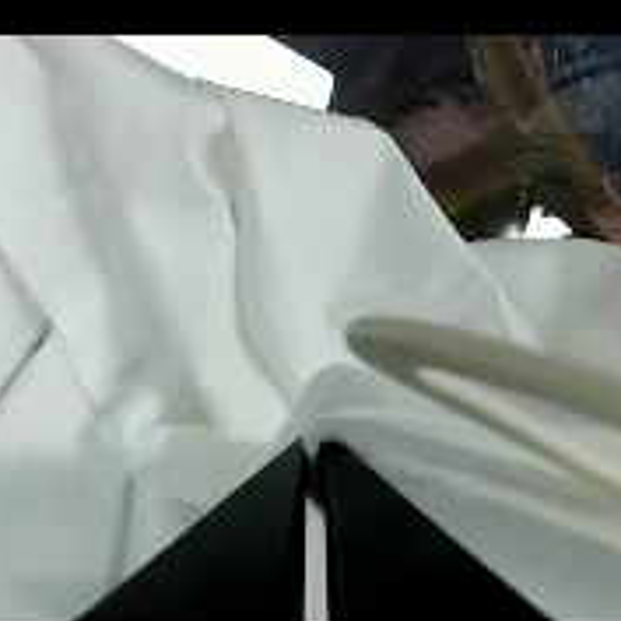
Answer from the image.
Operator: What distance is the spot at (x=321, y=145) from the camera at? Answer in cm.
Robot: 33.5
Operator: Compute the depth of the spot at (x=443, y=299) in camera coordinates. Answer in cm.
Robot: 36.2
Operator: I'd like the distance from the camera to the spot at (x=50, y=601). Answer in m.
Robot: 0.315
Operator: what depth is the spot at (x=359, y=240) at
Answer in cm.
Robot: 34.3
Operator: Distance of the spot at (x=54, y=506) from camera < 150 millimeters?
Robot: no
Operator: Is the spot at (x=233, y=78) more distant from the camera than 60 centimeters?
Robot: no
